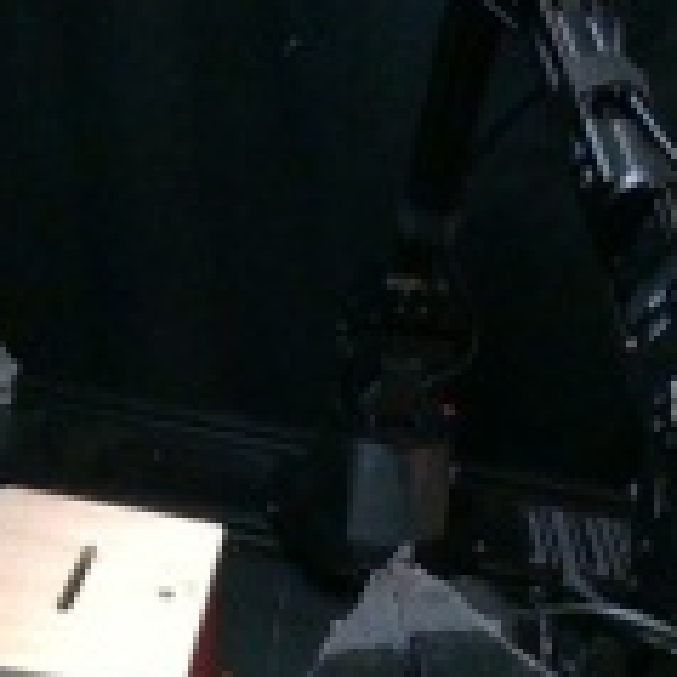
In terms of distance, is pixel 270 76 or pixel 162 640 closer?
pixel 162 640

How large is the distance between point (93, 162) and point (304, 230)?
0.642 ft

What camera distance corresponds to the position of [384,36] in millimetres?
807

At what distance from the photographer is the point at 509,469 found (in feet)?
2.830

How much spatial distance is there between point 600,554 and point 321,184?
1.156 ft

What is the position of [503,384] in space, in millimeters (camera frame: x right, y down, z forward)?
(159, 34, 858)

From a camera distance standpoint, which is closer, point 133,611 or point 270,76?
point 133,611

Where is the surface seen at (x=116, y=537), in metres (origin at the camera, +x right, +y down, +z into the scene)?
(-0.125, 0.085, 0.506)

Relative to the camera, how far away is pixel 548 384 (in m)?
0.855

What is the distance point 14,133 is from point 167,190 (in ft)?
0.462

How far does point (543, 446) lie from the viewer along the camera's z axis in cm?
86.6

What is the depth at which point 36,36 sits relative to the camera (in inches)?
32.36

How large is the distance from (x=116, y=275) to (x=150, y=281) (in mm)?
32

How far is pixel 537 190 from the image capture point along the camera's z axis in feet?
2.697

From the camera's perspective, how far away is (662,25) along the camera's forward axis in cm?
79.0

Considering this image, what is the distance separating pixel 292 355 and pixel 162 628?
1.418 feet

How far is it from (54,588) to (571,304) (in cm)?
54.0

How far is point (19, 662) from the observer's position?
1.368 ft

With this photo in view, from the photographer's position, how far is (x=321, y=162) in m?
0.831

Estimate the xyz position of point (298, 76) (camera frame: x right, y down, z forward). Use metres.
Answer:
(-0.034, -0.172, 0.818)

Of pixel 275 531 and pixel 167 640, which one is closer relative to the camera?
pixel 167 640
